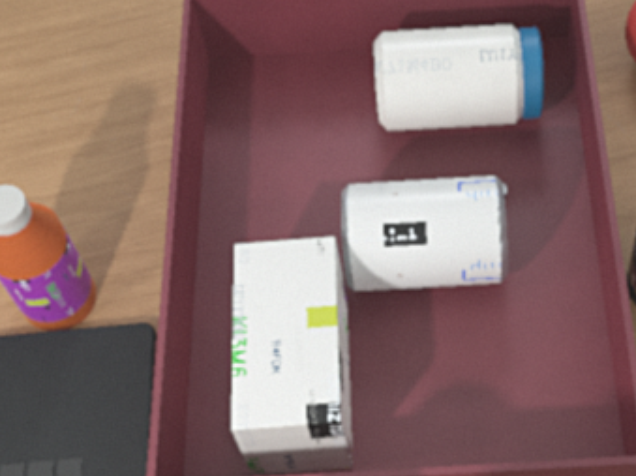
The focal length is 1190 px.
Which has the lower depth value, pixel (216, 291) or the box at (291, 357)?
The box at (291, 357)
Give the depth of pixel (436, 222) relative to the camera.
0.789 m
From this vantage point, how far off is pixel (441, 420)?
0.789 m
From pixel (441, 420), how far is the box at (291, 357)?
0.120 m
